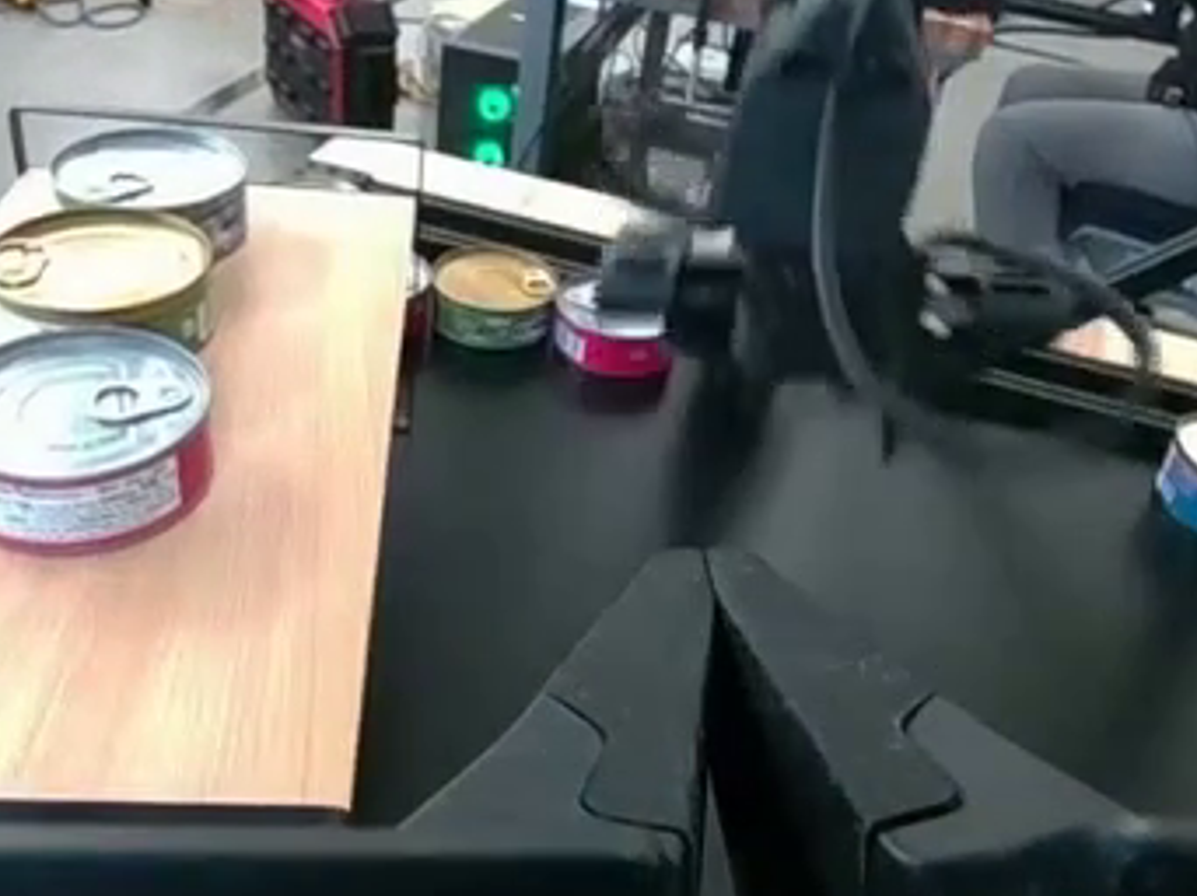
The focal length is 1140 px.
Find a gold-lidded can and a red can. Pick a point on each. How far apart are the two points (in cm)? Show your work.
Gold-lidded can: pixel (498, 281), depth ≈ 78.5 cm
Red can: pixel (614, 344), depth ≈ 75.2 cm
Difference in the image plane ≈ 9.2 cm
Depth difference = 78.5 − 75.2 = 3.3 cm
Straight-line distance = √(difference in the image plane² + depth difference²) = √(9.2² + 3.3²) = 9.8 cm
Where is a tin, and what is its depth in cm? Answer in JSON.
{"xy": [155, 169], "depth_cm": 53.3}
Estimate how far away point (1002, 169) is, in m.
2.260
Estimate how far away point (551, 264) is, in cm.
86.7
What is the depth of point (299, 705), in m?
0.330
